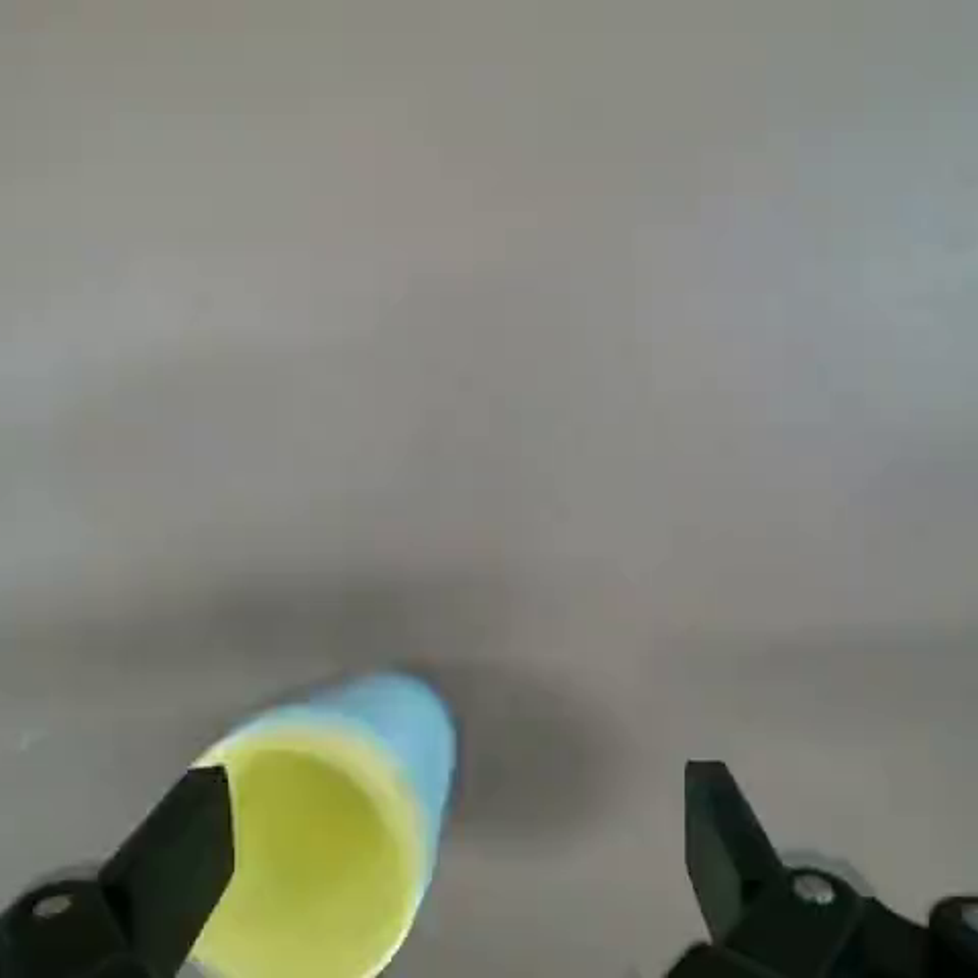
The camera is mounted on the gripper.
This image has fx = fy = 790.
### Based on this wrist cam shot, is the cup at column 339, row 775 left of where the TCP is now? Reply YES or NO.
YES

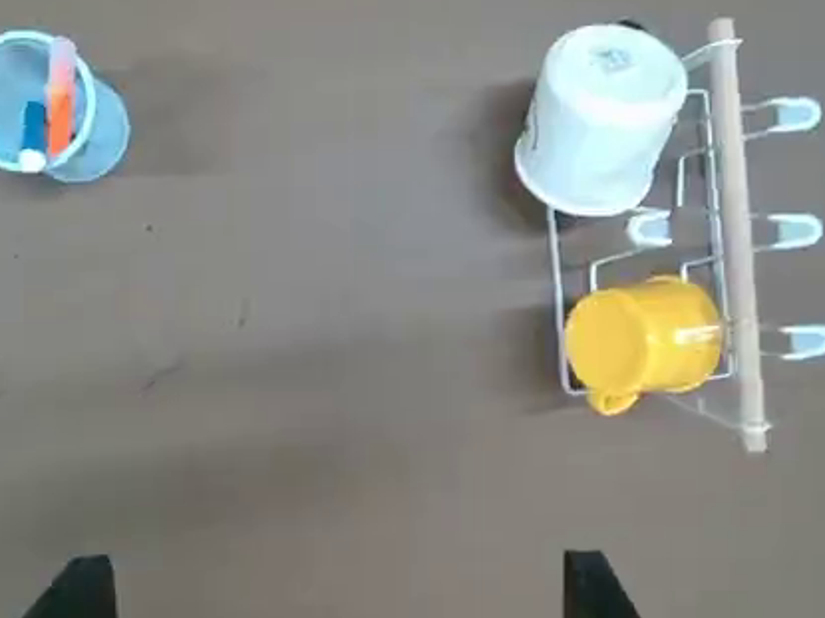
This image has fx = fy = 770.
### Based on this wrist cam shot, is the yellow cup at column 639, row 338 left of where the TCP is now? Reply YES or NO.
NO

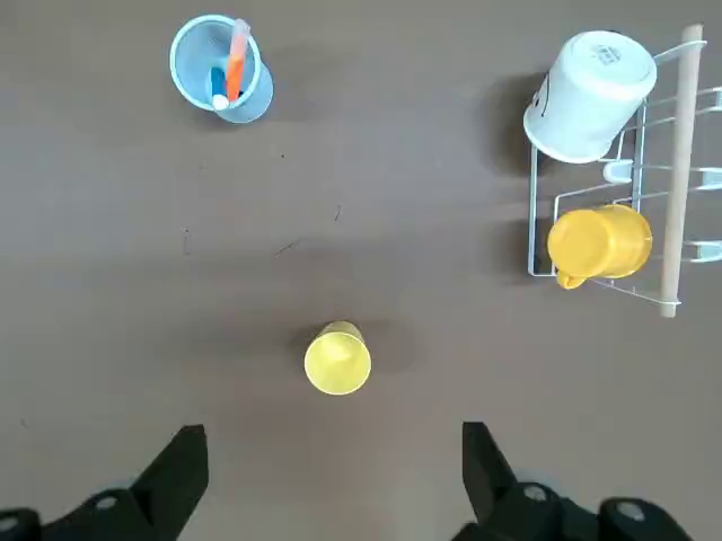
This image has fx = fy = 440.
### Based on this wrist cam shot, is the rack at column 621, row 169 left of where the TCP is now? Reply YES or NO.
NO

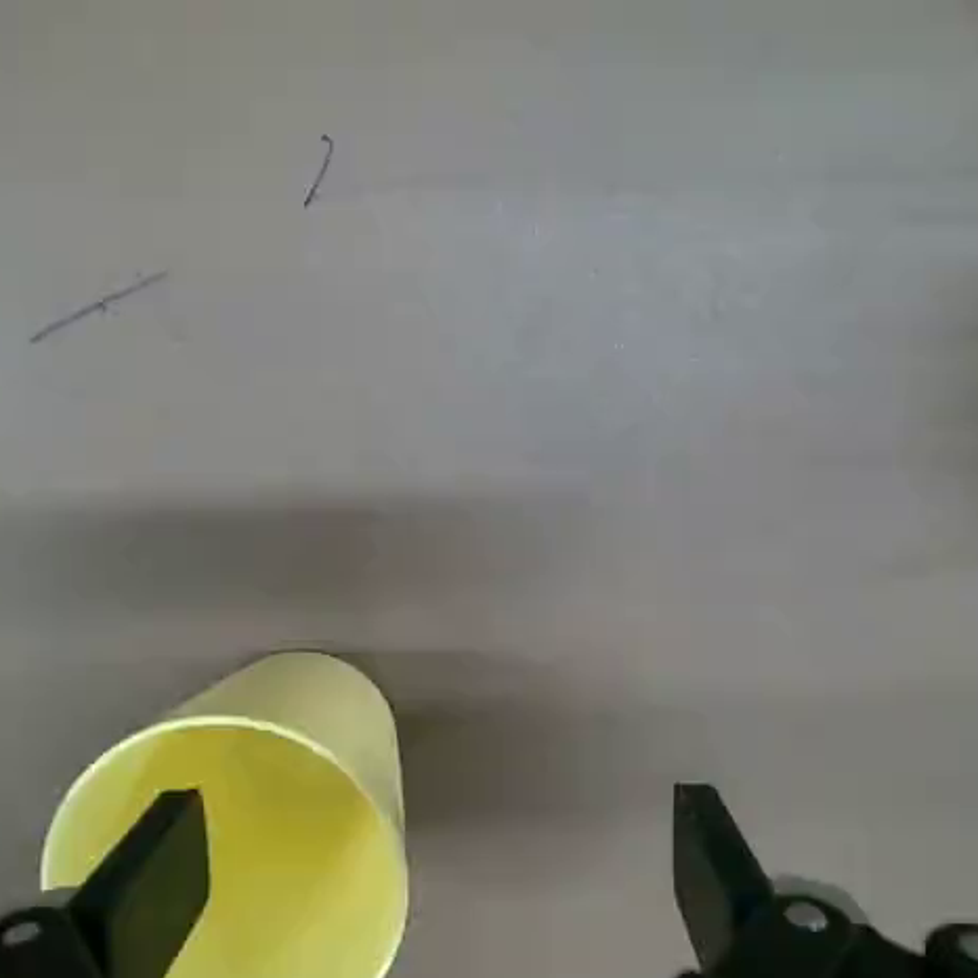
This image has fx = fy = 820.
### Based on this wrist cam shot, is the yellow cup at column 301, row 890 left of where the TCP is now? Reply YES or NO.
YES

